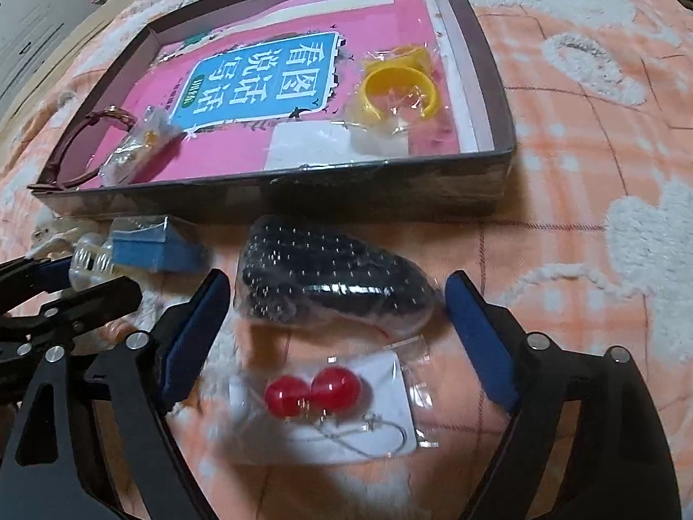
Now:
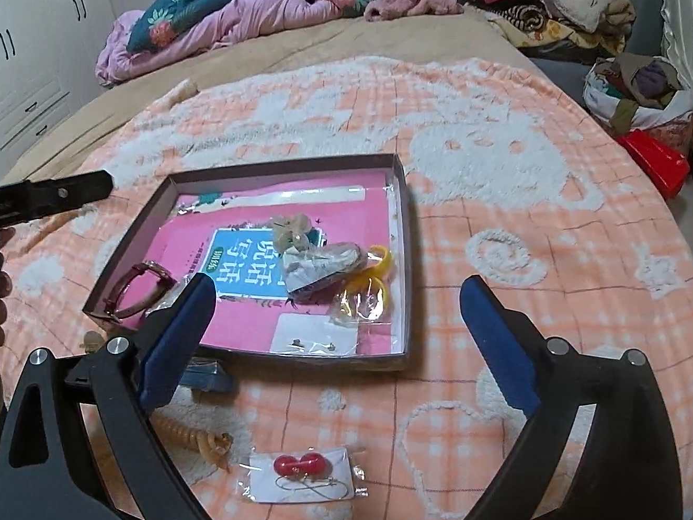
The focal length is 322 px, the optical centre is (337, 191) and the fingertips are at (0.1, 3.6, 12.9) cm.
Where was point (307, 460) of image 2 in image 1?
[325, 384]
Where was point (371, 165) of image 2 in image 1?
out of view
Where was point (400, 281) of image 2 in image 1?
[461, 78]
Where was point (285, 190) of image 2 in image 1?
[288, 7]
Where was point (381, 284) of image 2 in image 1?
[431, 83]
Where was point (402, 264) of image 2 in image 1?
[461, 58]
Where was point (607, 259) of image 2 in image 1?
out of view
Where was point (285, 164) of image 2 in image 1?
out of view
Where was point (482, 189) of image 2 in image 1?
[541, 2]
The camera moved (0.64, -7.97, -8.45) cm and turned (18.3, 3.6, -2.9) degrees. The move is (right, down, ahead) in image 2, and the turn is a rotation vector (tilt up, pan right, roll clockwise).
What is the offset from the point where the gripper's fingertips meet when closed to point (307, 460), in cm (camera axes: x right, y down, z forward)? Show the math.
Match in image 1: (325, 384)
Lens distortion: too large to triangulate
Depth ≈ 14.7 cm
Right of the camera ≈ -1.9 cm
Down from the camera ≈ 16.7 cm
Offset = (right, down, depth) - fingertips = (-1.9, 16.7, 14.7) - (0.1, 3.6, 12.9) = (-2.0, 13.1, 1.8) cm
Between the fingers? no
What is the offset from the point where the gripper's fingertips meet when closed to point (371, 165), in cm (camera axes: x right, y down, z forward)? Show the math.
Match in image 1: out of view, so can't triangulate
Depth ≈ 35.6 cm
Right of the camera = (x - centre x) × depth / focal length = (371 - 337) × 35.6 / 322 = 3.8 cm
Down from the camera = (y - centre y) × depth / focal length = (165 - 191) × 35.6 / 322 = -2.9 cm
Offset = (right, down, depth) - fingertips = (3.8, -2.9, 35.6) - (0.1, 3.6, 12.9) = (3.7, -6.5, 22.7) cm
Between the fingers? no
